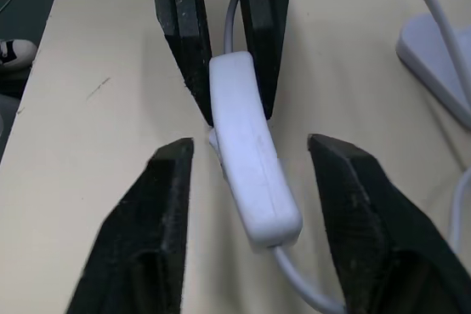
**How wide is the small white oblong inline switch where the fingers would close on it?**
1.4 cm

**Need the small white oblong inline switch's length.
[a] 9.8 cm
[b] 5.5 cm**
[b] 5.5 cm

